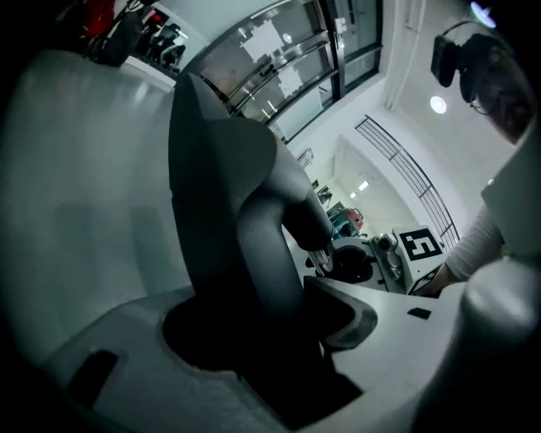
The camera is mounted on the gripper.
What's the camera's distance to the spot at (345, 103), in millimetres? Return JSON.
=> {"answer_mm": 2504}
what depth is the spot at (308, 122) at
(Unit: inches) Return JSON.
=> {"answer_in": 115.2}
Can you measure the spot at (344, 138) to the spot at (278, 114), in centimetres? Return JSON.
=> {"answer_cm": 280.0}
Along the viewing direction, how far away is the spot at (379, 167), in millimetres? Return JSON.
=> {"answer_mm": 3125}
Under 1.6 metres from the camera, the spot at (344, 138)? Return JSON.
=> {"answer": false}
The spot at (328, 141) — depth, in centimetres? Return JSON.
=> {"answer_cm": 368.2}
